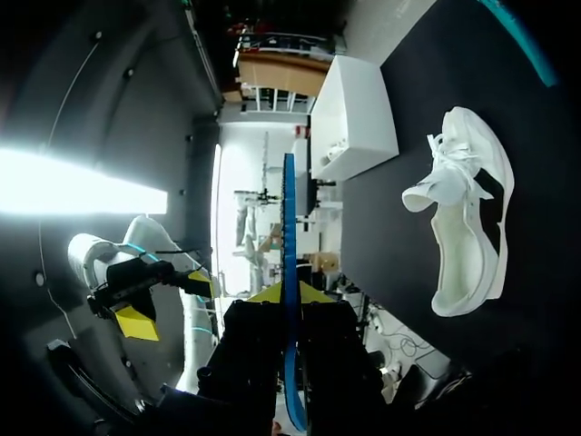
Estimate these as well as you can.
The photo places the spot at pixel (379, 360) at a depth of one hundred thirty centimetres.
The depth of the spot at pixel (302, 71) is two hundred fifty-eight centimetres.
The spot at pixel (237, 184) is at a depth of four hundred sixty-one centimetres.
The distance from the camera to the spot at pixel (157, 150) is two hundred eighty-seven centimetres.
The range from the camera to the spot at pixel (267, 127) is four hundred seventy-five centimetres.
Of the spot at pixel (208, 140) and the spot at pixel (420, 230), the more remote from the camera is the spot at pixel (208, 140).
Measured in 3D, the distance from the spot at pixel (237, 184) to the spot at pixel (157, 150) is two hundred eighteen centimetres.
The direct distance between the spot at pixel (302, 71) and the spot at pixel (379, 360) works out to four hundred five centimetres.
